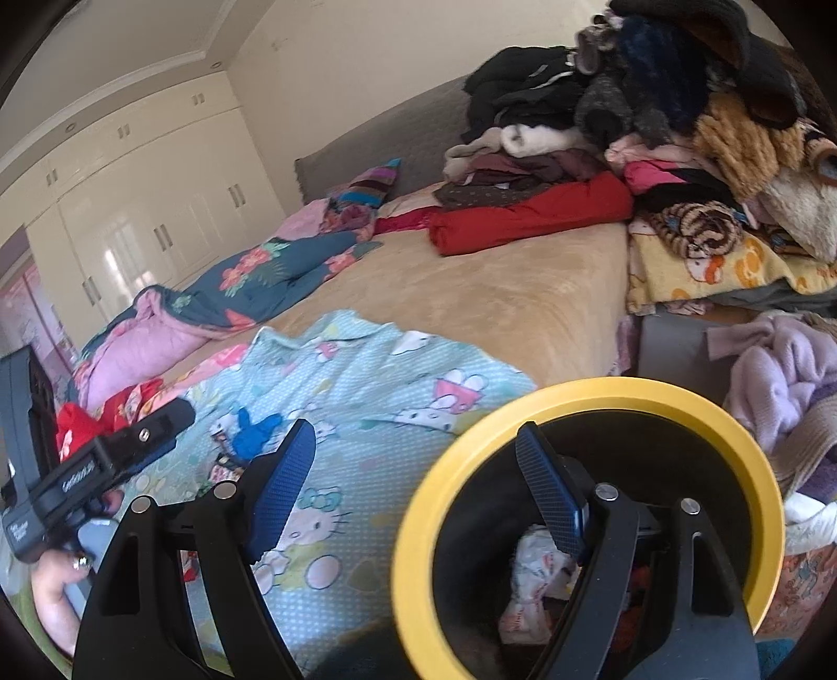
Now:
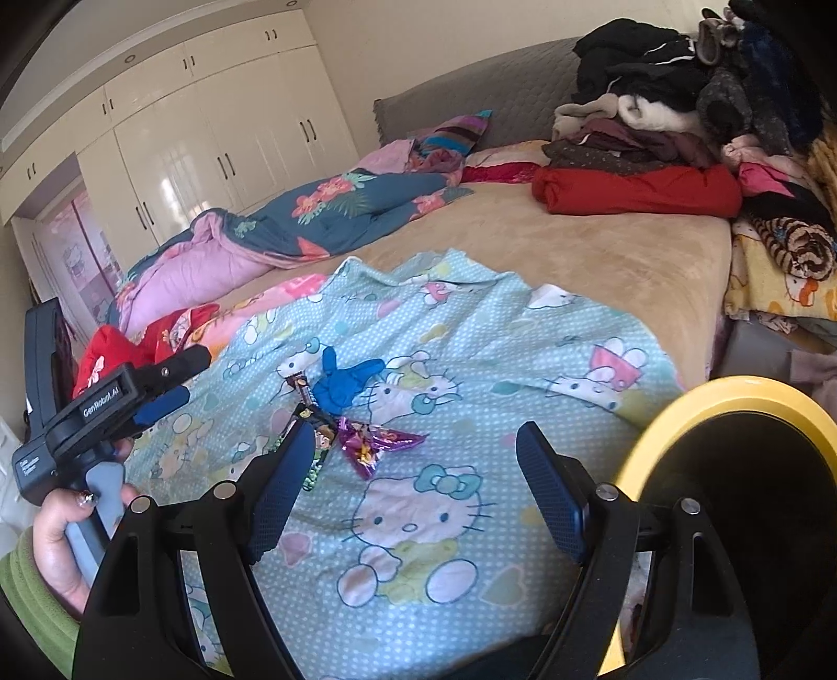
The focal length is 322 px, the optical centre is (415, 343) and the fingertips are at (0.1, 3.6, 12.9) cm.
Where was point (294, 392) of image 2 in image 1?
[219, 446]
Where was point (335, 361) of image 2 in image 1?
[249, 418]
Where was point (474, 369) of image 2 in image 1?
[346, 411]
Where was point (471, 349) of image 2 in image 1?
[347, 396]
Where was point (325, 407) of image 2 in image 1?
[241, 454]
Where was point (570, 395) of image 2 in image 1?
[413, 423]
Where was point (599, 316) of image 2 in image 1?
[447, 352]
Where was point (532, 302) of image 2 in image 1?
[395, 349]
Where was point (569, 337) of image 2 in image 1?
[422, 374]
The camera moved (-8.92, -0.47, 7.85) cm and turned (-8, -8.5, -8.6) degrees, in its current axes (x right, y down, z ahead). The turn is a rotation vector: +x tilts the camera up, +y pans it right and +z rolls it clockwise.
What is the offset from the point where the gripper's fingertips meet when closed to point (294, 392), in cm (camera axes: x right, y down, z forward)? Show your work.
Same point in image 1: (219, 446)
Lens distortion: too large to triangulate
Estimated depth: about 34.5 cm
Right of the camera: about -13.8 cm
Down from the camera: about 5.5 cm
From the fingertips = (right, down, depth) - fingertips = (-13.8, 5.5, 34.5) - (0.1, 3.6, 12.9) = (-13.9, 1.9, 21.6) cm
Is that point where the fingertips would close? no
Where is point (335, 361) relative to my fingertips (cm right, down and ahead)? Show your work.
Same point in image 1: (249, 418)
Lens distortion: too large to triangulate
Estimated depth: about 36.4 cm
Right of the camera: about -9.3 cm
Down from the camera: about 2.0 cm
From the fingertips = (right, down, depth) - fingertips = (-9.3, 2.0, 36.4) - (0.1, 3.6, 12.9) = (-9.4, -1.6, 23.5) cm
Is that point where the fingertips would close? no
